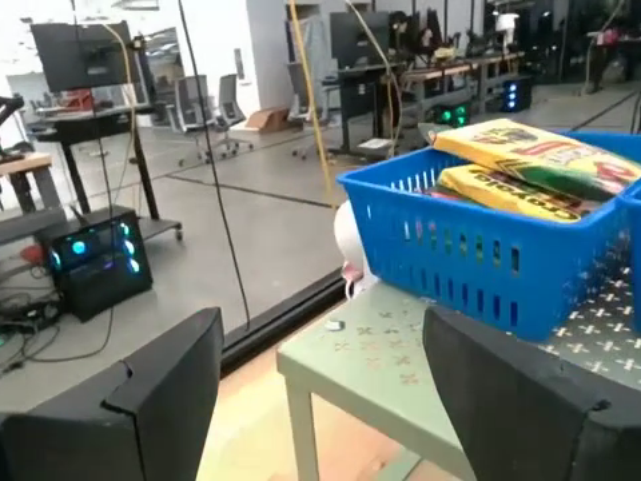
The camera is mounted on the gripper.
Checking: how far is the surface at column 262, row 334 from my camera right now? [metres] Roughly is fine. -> 0.44 m.
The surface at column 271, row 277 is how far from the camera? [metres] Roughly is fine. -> 2.46 m.
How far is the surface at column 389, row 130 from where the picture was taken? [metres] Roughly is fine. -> 4.75 m.
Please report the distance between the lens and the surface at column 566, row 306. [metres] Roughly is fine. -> 0.19 m.
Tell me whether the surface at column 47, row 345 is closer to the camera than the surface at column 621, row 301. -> No.
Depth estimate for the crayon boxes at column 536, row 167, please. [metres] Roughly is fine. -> 0.22 m.
